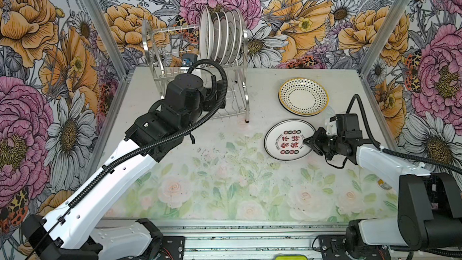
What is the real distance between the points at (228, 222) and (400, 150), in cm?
74.2
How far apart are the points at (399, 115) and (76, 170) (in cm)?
125.9
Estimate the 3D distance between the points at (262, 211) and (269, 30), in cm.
72.3
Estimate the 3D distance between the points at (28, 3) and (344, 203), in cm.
113.5
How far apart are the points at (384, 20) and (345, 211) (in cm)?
78.5
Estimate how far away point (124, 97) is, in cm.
115.5
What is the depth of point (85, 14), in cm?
96.7
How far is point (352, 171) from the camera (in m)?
0.916
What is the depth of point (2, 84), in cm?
61.5
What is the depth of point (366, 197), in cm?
85.5
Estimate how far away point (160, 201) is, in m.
0.849
